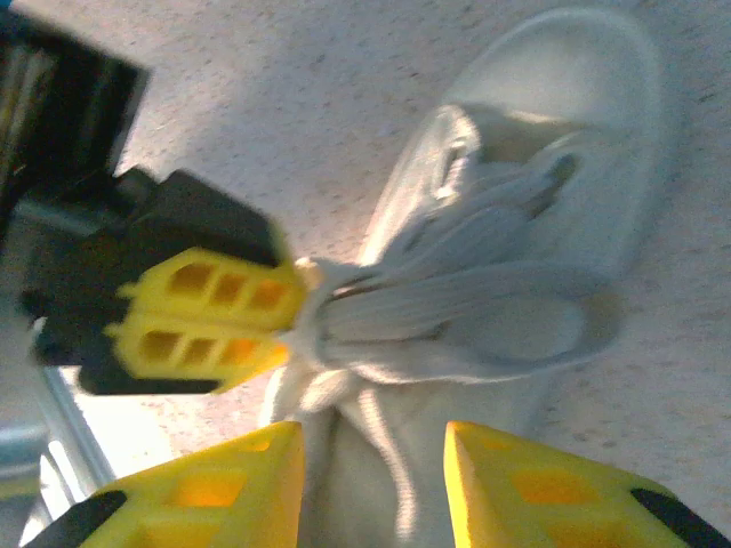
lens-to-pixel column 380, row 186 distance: 9.0 inches.
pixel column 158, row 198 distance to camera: 4.5 inches.
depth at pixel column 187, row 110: 12.0 inches.
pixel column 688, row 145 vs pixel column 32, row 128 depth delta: 2.9 inches.
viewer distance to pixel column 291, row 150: 10.2 inches.
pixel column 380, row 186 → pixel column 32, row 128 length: 6.2 inches.
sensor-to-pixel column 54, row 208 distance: 3.7 inches.
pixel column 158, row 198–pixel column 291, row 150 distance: 6.1 inches.
